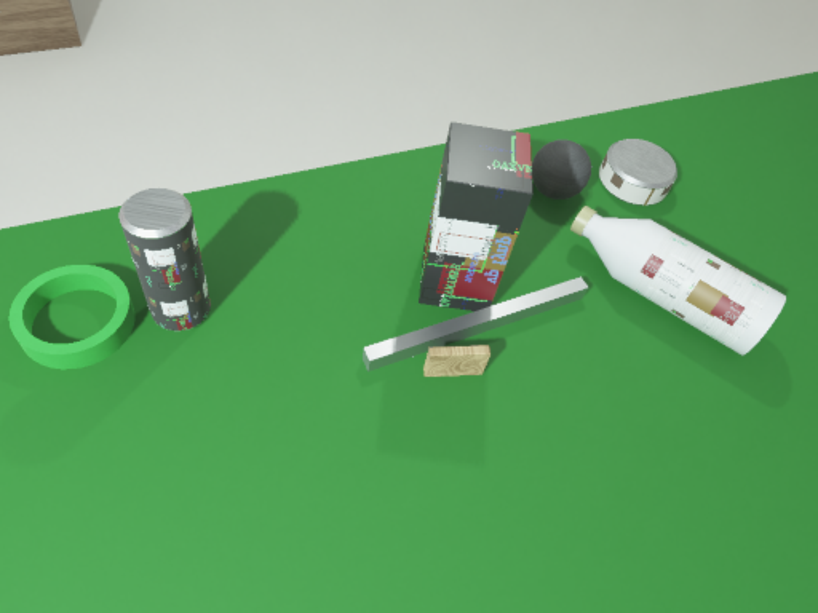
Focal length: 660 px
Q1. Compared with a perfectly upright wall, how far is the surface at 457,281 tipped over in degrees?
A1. 0 degrees

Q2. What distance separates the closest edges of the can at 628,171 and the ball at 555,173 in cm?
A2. 3 centimeters

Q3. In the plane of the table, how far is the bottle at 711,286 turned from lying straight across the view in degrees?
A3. 37 degrees

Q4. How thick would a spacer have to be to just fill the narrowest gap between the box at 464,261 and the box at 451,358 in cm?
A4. 6 centimeters

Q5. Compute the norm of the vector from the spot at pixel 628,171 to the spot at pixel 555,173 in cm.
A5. 10 centimeters

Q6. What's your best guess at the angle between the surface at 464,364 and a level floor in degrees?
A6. 90 degrees

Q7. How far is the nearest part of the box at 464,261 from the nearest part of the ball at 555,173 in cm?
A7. 11 centimeters

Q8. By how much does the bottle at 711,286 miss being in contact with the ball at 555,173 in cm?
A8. 3 centimeters

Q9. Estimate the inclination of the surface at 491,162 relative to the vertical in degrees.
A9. 90 degrees

